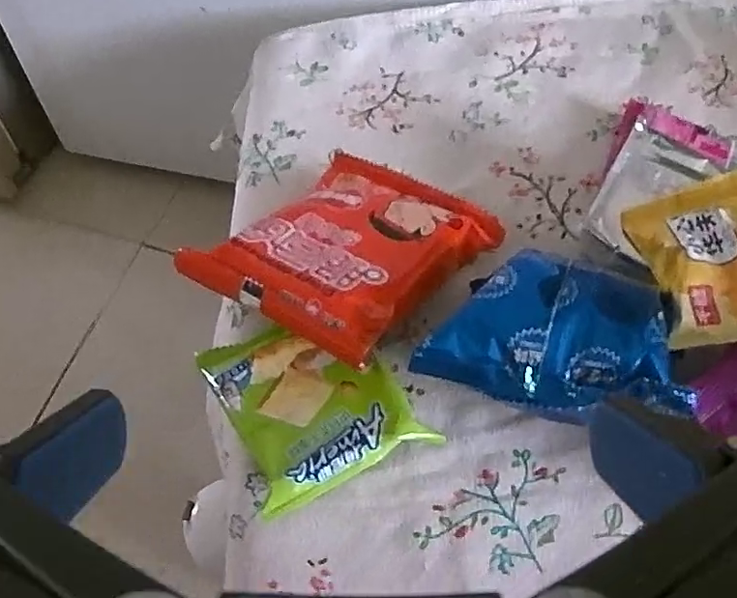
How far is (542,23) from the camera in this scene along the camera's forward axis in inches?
16.42

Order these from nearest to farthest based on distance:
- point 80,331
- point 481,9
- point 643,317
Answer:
point 643,317 → point 481,9 → point 80,331

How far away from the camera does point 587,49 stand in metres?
0.398

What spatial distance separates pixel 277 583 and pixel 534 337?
125 millimetres

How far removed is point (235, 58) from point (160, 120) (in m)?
0.142

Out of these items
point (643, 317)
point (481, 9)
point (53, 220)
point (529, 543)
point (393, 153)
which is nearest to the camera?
point (643, 317)

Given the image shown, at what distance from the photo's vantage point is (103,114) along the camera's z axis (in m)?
0.677

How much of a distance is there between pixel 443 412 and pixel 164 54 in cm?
44.1

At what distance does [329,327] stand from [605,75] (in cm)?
24.1

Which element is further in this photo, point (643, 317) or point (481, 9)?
point (481, 9)

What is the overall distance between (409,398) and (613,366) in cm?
9.1

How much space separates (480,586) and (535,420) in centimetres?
6.8

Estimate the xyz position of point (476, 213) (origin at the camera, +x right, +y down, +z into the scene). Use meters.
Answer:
(0.046, -0.036, 0.303)

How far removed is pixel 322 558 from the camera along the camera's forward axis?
0.811 feet

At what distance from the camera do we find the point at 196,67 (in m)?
0.577

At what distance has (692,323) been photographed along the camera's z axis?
0.235 meters

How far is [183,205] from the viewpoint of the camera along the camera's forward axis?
73.7 centimetres

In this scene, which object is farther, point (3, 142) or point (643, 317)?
point (3, 142)

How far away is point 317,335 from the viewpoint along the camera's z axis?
0.255 meters

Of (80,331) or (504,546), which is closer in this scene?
(504,546)

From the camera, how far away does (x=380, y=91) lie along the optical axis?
1.283 ft

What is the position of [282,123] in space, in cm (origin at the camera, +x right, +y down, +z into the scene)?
(-4.6, -9.5, 38.0)

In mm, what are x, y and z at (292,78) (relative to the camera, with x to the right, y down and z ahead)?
(-44, -127, 402)
